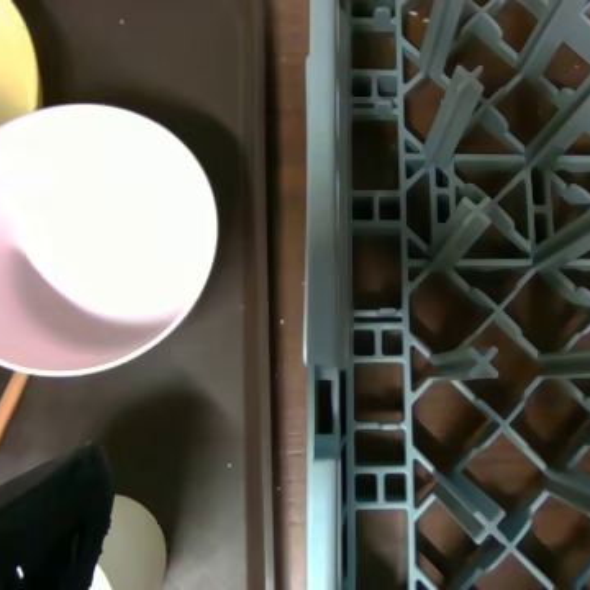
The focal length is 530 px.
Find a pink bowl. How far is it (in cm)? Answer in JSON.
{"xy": [69, 238], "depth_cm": 26.0}
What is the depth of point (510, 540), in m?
0.243
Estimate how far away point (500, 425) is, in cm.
25.1
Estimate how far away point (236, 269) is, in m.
0.270
